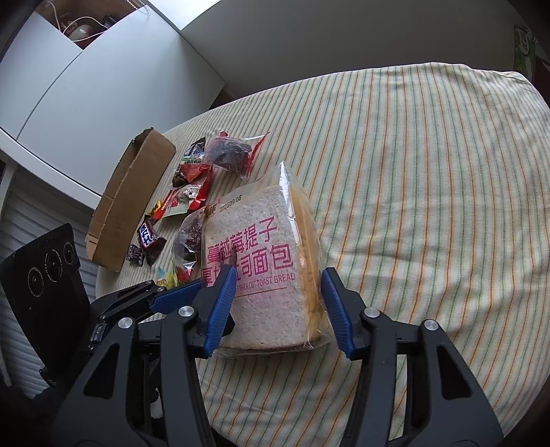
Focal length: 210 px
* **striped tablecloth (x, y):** (412, 171)
